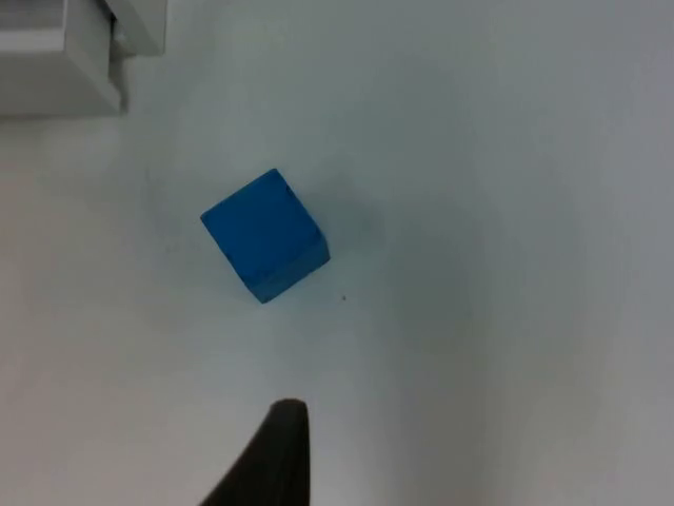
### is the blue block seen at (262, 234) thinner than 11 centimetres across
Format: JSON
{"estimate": true}

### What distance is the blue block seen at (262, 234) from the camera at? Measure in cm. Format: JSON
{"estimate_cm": 33.8}

